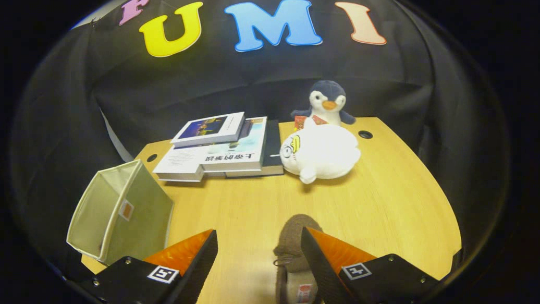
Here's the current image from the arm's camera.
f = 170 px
Q: How far apart are the small penguin toy @ (329,102) and the pale fabric storage box @ (121,213) in real space, point to point? Report lengths in cm.
A: Around 54.3 centimeters
Q: Assess if point (136,186) is at a larger distance from the camera than the small penguin toy @ (329,102). Return a boolean.
A: False
Q: What's the range from the camera to the white plush seal @ (320,153)? Report lengths in cm.
A: Around 36.7 centimeters
